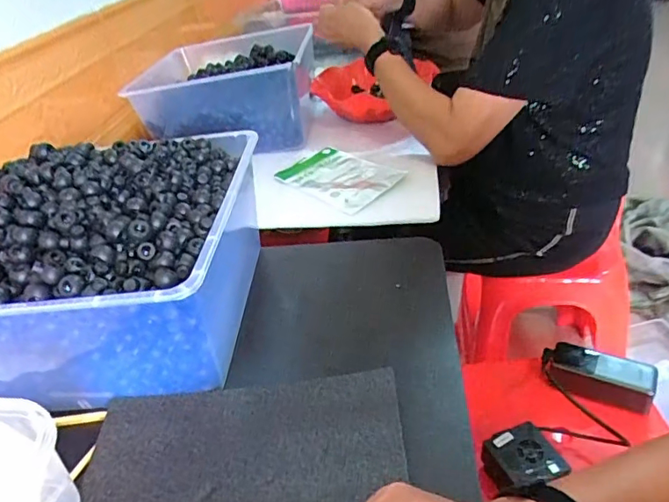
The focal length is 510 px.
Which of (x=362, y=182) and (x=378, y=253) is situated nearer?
(x=378, y=253)

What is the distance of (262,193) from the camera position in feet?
2.34

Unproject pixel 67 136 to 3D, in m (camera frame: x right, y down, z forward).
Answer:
(-0.372, -0.159, 0.702)

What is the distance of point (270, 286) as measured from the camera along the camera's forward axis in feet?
1.90

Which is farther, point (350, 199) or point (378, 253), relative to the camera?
point (350, 199)

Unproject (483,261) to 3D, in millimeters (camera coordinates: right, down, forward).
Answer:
(277, 19, 941)

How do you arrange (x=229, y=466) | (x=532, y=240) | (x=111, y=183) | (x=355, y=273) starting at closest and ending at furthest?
(x=229, y=466)
(x=111, y=183)
(x=355, y=273)
(x=532, y=240)

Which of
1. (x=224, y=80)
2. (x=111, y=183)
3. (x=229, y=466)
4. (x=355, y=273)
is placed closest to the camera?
(x=229, y=466)

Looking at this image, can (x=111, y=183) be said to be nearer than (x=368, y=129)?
Yes

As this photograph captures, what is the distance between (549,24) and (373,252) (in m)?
0.38

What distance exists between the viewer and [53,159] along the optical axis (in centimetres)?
45.1

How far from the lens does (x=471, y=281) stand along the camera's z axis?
3.389ft

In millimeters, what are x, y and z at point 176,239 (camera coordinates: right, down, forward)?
(-127, -10, 409)

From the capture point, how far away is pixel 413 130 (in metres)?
0.76

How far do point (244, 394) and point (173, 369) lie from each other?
0.06m

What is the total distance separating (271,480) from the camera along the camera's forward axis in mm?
371

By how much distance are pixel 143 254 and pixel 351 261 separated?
249 millimetres

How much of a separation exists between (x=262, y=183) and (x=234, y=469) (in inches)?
17.17

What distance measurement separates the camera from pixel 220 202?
1.504 feet

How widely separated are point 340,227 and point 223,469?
13.95 inches

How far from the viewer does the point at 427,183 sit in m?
0.71

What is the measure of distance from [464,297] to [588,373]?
410 millimetres

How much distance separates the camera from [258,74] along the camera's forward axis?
0.75 m
